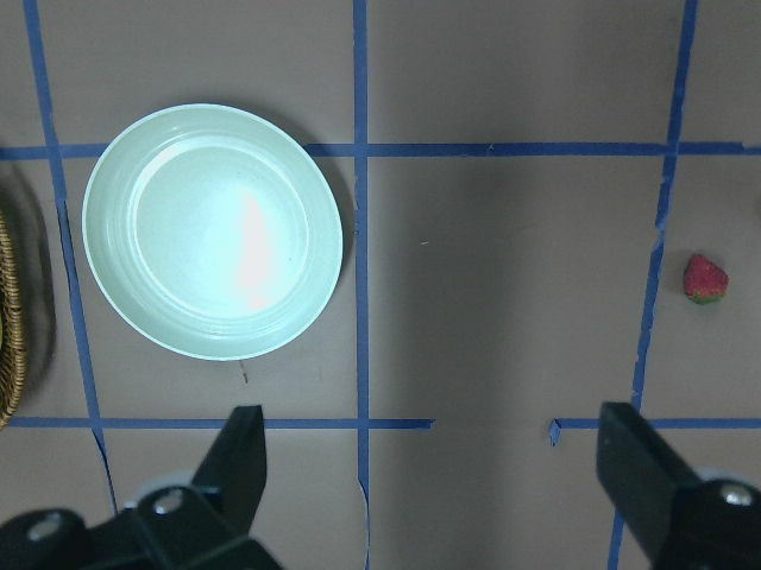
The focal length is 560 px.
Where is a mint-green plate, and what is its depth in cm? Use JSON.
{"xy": [212, 222], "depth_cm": 43.8}
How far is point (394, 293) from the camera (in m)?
0.457
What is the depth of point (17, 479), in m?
0.509
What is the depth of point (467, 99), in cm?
41.5
